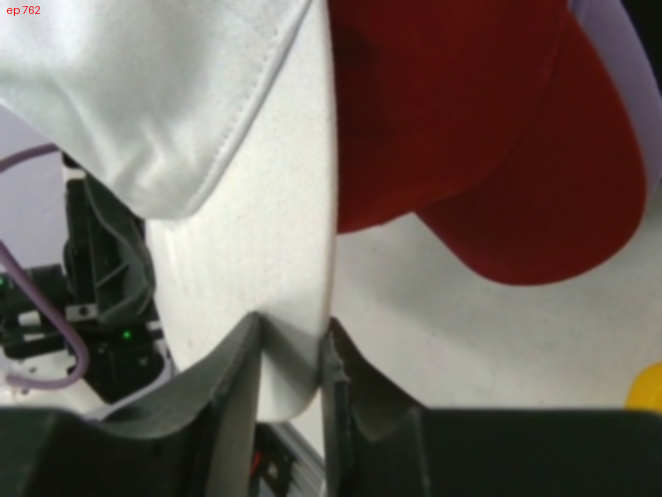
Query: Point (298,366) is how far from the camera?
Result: 14.5 cm
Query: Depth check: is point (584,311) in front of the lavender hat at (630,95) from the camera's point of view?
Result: no
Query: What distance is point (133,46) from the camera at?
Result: 12.1 cm
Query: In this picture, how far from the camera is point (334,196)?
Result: 12.6 cm
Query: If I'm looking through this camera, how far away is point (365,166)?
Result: 15.5 cm
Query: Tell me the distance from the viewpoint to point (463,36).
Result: 13.6 cm
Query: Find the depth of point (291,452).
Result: 56.7 cm
